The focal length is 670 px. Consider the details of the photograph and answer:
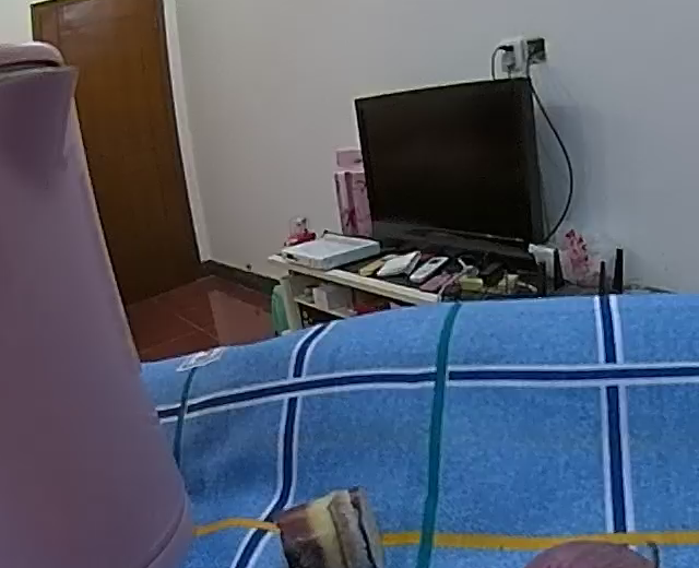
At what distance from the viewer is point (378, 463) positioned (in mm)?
294

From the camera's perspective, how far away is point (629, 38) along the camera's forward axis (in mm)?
1439

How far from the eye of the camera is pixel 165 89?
4.264 meters

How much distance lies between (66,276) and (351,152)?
7.431ft

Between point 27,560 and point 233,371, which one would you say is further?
point 233,371

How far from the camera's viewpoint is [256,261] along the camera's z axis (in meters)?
3.782

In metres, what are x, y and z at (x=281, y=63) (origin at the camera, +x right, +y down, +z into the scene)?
(-0.355, -1.024, 3.009)

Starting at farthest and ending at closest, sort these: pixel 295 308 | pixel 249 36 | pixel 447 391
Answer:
1. pixel 249 36
2. pixel 295 308
3. pixel 447 391

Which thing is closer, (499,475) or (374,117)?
(499,475)

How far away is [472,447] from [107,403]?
15.7cm

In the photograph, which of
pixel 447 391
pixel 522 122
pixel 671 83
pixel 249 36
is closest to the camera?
pixel 447 391

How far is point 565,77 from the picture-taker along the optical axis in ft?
5.378

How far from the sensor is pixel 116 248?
13.856ft

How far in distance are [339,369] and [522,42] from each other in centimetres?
161.8

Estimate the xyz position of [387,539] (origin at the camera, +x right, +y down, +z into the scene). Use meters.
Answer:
(0.013, 0.105, 0.264)

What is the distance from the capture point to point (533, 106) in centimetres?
161.3

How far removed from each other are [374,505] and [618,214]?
4.892ft

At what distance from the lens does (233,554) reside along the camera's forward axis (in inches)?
10.58

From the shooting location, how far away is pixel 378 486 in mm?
287

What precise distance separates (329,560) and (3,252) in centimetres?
16.5

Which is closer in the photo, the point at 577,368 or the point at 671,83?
the point at 577,368

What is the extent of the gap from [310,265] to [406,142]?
51.9cm

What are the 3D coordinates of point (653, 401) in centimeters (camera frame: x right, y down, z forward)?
(13.2, 5.0, 26.7)
